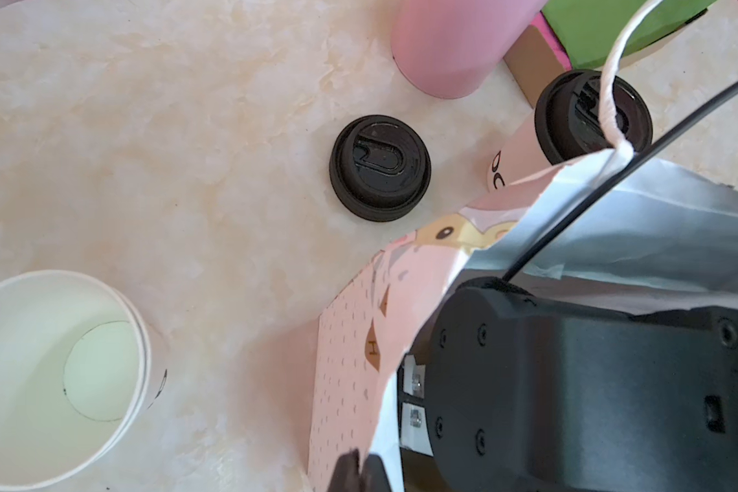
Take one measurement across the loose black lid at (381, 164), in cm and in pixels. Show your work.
True size ≈ 8.6 cm
Edges: (350, 211), (407, 126)
Size in pixels = √((407 − 350)² + (211 − 126)²) = 102 px
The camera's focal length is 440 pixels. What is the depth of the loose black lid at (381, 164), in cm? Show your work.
Depth = focal length × true size ÷ size in pixels = 440 × 8.6 ÷ 102 = 37.1 cm
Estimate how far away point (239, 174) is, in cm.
36.9
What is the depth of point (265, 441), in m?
0.322
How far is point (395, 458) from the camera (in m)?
0.098
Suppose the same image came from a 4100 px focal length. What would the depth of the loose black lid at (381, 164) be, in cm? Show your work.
Depth = focal length × true size ÷ size in pixels = 4100 × 8.6 ÷ 102 = 345.7 cm
